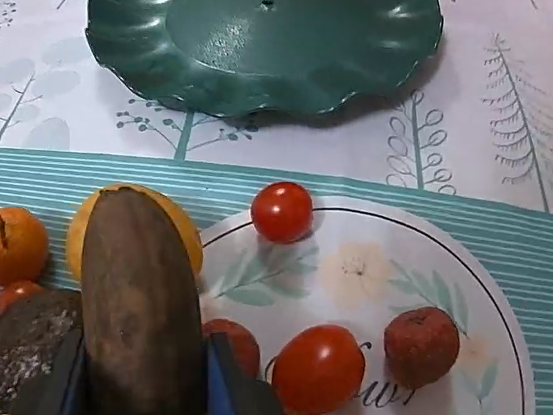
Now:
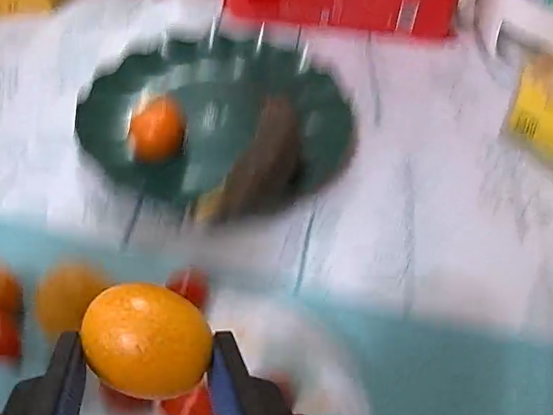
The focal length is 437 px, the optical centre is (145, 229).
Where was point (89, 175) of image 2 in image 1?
[117, 92]
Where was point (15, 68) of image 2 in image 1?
out of view
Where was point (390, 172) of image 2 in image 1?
[482, 55]
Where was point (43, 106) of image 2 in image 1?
[48, 23]
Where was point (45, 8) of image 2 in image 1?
out of view
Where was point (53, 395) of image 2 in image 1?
on the gripper
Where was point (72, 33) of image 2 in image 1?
out of view
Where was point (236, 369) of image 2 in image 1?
on the gripper
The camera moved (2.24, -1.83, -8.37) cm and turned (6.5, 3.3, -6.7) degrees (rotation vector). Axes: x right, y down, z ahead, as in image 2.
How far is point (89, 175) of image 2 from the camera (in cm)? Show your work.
Same point in image 1: (117, 92)
Lens distortion: too large to triangulate
Depth by eye ~ 36.5 cm
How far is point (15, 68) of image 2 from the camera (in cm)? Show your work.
Same point in image 1: out of view, so can't triangulate
Depth by eye ~ 49.3 cm
